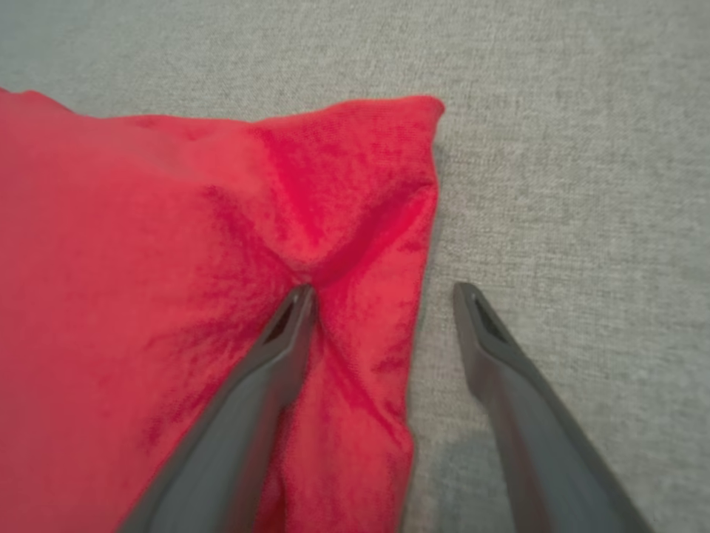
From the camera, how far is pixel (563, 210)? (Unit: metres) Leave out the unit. 0.097
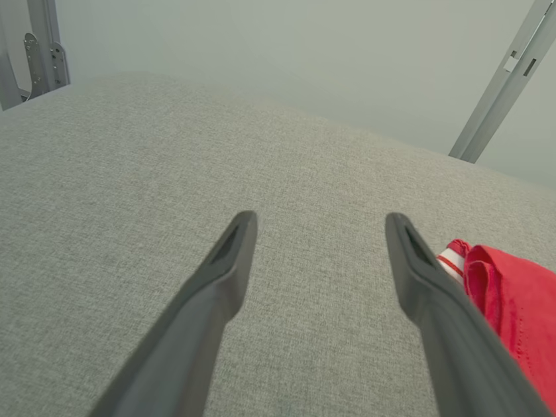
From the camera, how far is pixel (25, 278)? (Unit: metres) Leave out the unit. 0.187
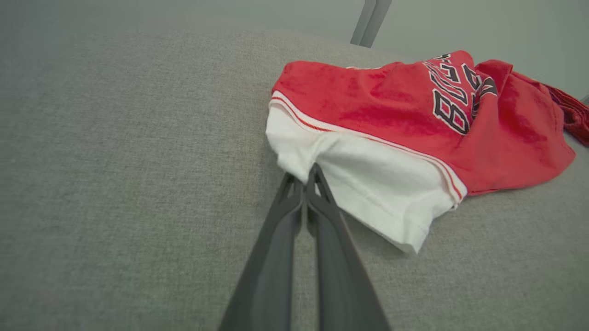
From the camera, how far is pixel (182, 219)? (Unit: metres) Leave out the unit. 0.123
